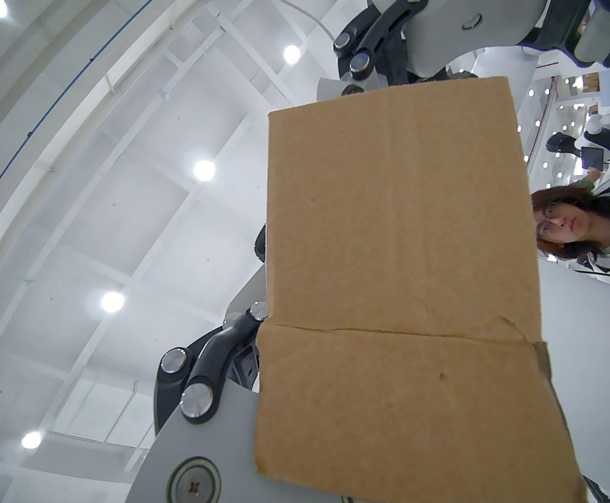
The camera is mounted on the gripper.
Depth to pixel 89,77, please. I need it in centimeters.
Approx. 327 centimetres.
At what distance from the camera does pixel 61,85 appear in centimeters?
Approx. 321 centimetres.
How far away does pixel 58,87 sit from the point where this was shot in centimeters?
Approx. 320 centimetres.
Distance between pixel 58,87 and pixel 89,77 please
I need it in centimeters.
Approx. 48 centimetres.
